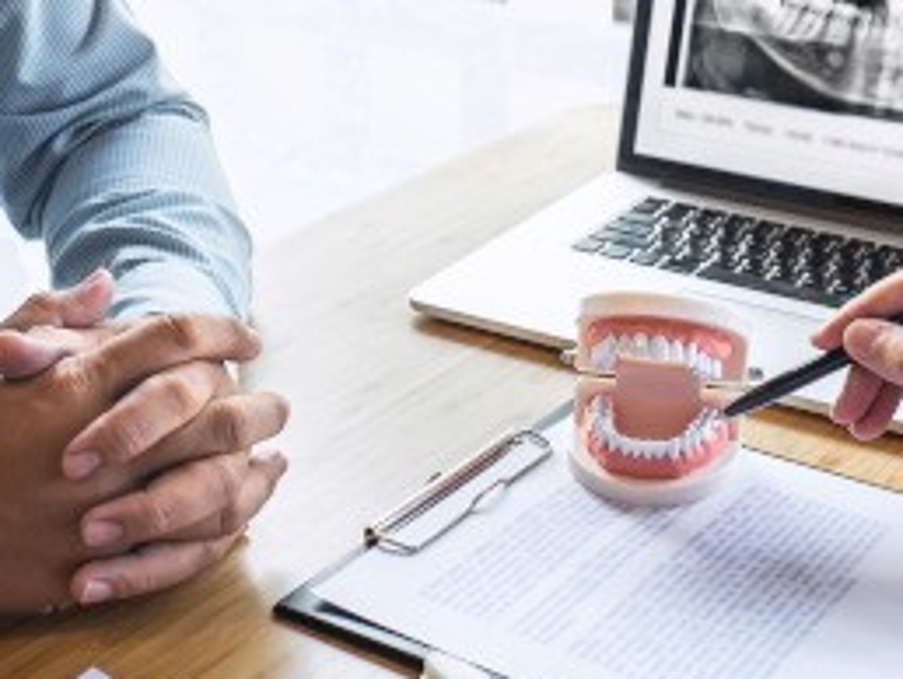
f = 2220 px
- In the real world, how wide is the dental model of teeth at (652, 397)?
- Close to 2.4 inches.
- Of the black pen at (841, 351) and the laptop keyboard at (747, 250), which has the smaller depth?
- The closer one is the black pen.
